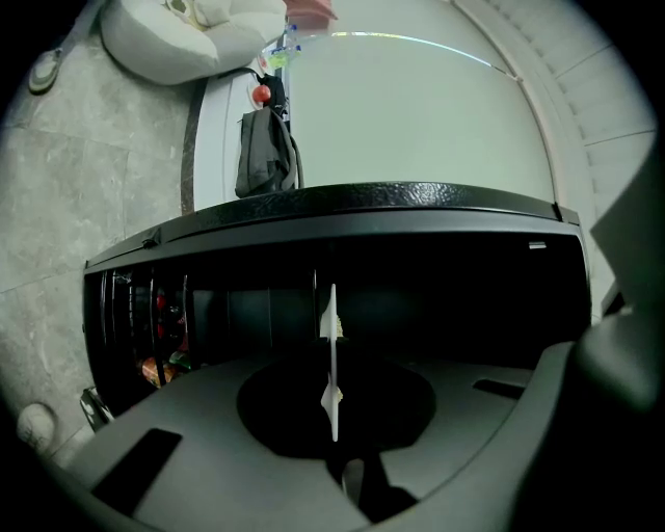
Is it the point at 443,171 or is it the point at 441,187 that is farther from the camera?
the point at 443,171

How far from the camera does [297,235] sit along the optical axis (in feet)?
0.326

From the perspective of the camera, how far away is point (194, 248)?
0.107 meters

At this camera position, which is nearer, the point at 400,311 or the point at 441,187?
the point at 441,187

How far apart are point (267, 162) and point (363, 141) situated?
1.593ft

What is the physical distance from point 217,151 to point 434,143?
100.5 cm

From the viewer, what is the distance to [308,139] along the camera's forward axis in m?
0.638

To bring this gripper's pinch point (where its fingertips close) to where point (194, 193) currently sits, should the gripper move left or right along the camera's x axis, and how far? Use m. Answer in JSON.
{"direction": "left", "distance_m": 0.599}

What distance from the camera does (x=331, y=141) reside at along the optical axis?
0.634 meters

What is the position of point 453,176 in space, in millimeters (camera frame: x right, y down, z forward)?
(621, -449, 626)

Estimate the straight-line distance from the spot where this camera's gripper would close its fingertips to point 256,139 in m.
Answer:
0.593

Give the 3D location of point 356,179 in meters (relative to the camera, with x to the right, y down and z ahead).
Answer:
(0.111, -0.384, 0.661)

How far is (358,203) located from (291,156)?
0.580 meters

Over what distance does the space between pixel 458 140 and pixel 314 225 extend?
41.86 inches

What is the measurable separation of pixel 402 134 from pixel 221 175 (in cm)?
83.4

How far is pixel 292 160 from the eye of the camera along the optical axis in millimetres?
502

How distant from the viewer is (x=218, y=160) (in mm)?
477

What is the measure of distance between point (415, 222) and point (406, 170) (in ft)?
2.464

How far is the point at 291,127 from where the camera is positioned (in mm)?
628

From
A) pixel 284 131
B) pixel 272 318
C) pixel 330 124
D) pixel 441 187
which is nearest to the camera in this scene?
pixel 441 187

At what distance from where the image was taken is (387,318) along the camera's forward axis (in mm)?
367

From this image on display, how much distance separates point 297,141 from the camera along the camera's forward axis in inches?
25.24

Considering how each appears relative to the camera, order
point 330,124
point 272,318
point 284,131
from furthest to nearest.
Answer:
1. point 330,124
2. point 284,131
3. point 272,318

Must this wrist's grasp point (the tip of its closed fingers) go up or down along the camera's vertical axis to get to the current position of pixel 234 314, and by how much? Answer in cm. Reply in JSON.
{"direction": "down", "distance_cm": 8.1}

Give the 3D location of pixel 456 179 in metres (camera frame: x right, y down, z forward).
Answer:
(0.640, -0.436, 0.628)

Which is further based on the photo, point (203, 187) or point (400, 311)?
point (203, 187)

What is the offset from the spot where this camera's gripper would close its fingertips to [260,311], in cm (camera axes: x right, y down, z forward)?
(-18.5, 6.4, 24.6)
